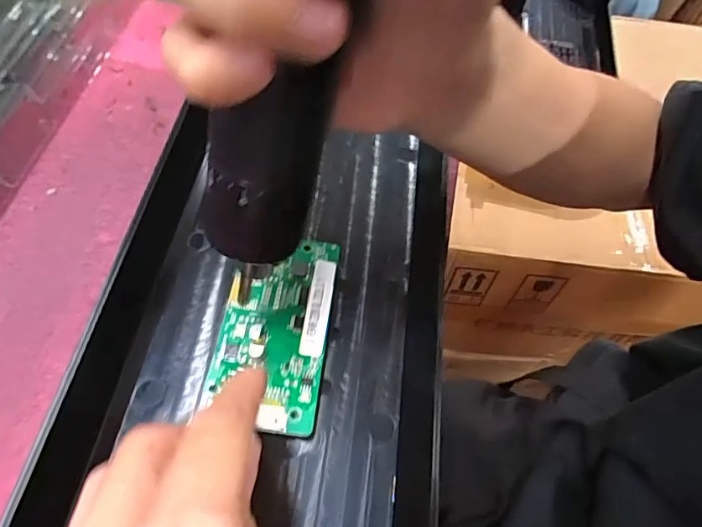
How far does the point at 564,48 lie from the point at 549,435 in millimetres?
654

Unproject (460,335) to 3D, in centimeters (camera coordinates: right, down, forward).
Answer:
(16.1, 10.6, 74.5)

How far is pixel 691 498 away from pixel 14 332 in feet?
1.104

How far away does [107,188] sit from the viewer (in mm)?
277

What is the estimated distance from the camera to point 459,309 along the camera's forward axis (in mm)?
684

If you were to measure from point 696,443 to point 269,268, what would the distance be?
0.235m

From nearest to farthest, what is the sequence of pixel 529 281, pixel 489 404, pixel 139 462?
pixel 139 462
pixel 489 404
pixel 529 281

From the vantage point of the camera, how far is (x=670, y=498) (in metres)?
0.261

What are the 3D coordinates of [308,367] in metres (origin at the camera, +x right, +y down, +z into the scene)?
(-0.019, 0.046, 0.221)

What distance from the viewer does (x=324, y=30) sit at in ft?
0.378

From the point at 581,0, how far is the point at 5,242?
0.926 m

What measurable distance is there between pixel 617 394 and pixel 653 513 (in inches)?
5.20

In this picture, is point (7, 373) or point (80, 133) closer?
point (7, 373)

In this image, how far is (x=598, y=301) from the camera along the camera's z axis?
0.634 metres

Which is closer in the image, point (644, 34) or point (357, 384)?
point (357, 384)

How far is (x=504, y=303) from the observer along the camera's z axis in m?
0.652

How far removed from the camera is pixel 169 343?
23.1 cm

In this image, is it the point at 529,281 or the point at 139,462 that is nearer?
the point at 139,462

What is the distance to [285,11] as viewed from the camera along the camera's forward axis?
0.110 m

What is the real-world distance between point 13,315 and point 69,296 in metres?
0.024

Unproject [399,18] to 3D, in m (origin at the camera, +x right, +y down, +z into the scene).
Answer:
(0.013, -0.065, 0.135)

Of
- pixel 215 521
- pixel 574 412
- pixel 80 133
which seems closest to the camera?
pixel 215 521

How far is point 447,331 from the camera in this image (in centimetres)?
73.4
